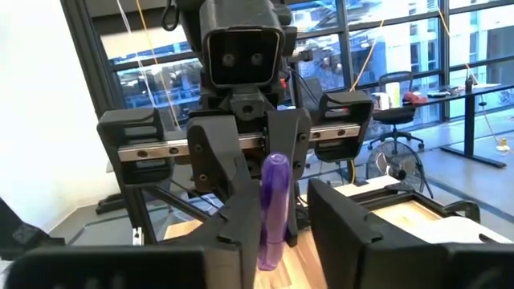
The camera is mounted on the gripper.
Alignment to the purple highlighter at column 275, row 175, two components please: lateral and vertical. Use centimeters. Left 0.5 cm and up 0.9 cm
